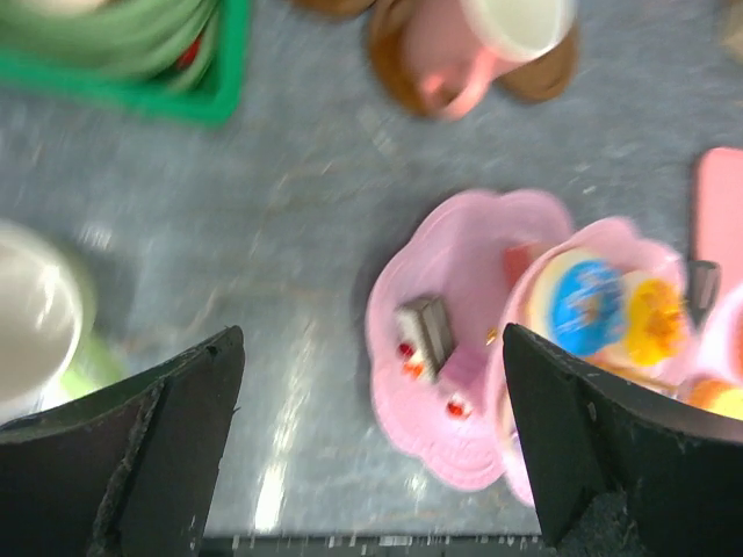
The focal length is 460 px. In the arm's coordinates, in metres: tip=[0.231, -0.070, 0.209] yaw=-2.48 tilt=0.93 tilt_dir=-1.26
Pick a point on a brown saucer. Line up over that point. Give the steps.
Brown saucer: at (538, 81)
Spot straight below the gripper: (259, 305)
Error right in the image ≈ 0.248 m
Error up in the image ≈ 0.198 m
Image right, in the arm's axes = (cos(yaw), sin(yaw)) = (cos(-2.48), sin(-2.48)) = (-0.789, -0.614)
Image up, in the arm's axes = (-sin(yaw), cos(yaw)) = (0.614, -0.789)
Move = error right × image right + error up × image up = 0.248 × (-0.789, -0.614) + 0.198 × (0.614, -0.789) = (-0.074, -0.308) m
New position = tip + move = (0.231, -0.070) + (-0.074, -0.308) = (0.157, -0.378) m
Distance to move = √((-0.074)² + (-0.308)²) = 0.317 m
Lined up before moving (within 0.02 m)? 0.317 ≥ 0.02, so no
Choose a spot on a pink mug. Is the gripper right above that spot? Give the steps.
Pink mug: at (460, 43)
Spot straight below the gripper: (259, 305)
Error right in the image ≈ 0.107 m
Error up in the image ≈ 0.167 m
Image right, in the arm's axes = (cos(yaw), sin(yaw)) = (cos(-2.48), sin(-2.48)) = (-0.789, -0.614)
Image up, in the arm's axes = (-sin(yaw), cos(yaw)) = (0.614, -0.789)
Move = error right × image right + error up × image up = 0.107 × (-0.789, -0.614) + 0.167 × (0.614, -0.789) = (0.018, -0.197) m
New position = tip + move = (0.231, -0.070) + (0.018, -0.197) = (0.249, -0.267) m
Distance to move = √(0.018² + (-0.197)²) = 0.198 m
Lined up (within 0.02 m)? 0.198 ≥ 0.02, so no
